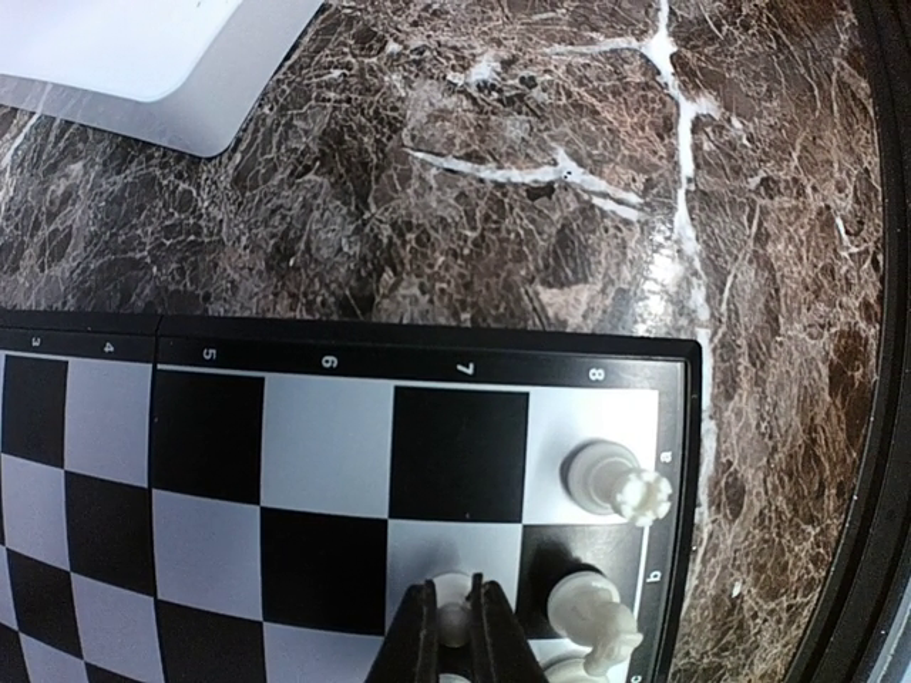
Prompt: How far are the tips of the gripper jaws from the small white plastic chessman at (631, 484)? Use inches.
Response: About 1.7 in.

